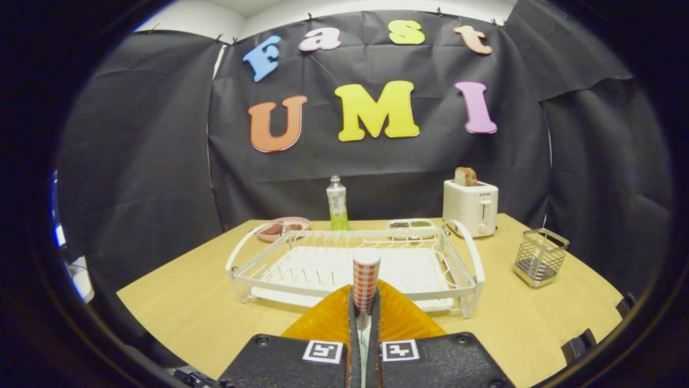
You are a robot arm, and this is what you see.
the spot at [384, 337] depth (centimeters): 7
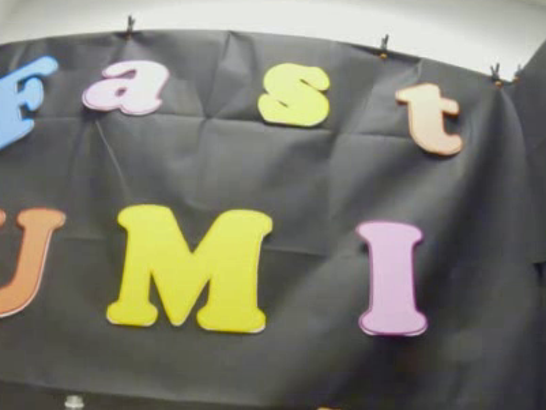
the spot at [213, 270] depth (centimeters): 93
